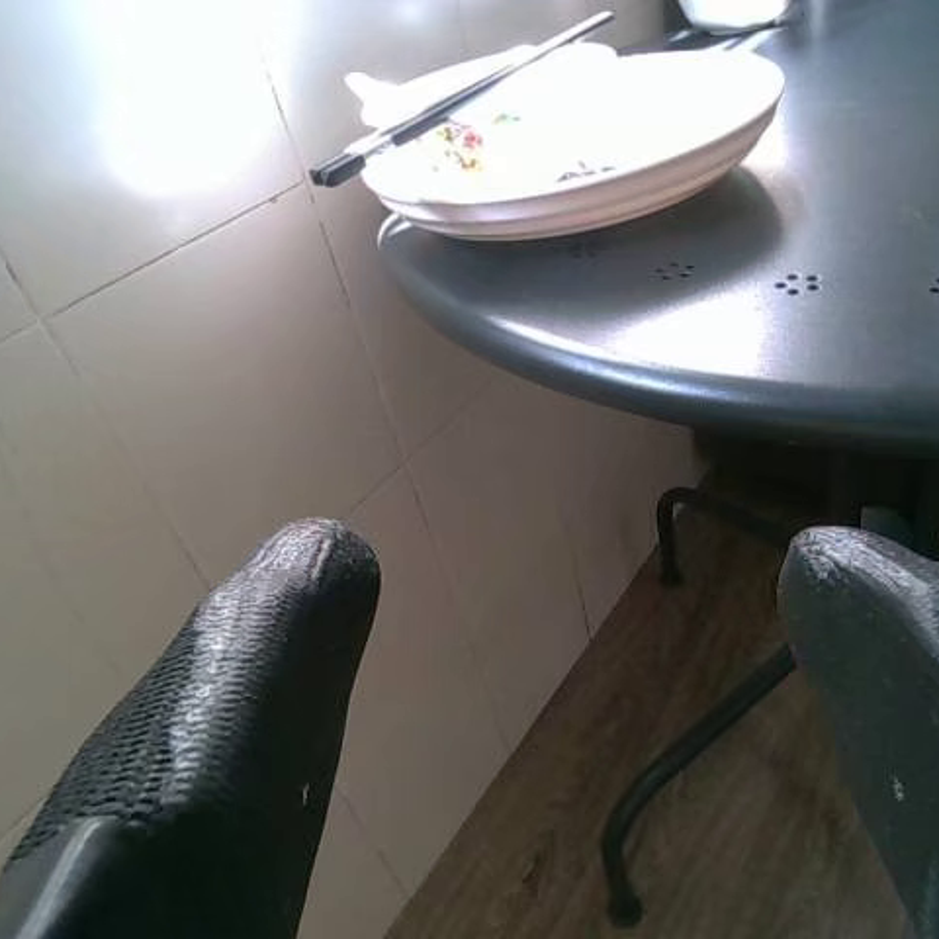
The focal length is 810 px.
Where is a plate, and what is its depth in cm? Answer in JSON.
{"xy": [589, 145], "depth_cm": 43.3}
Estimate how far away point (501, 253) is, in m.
0.374
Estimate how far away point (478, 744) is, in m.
0.870
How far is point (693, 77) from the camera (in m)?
0.450
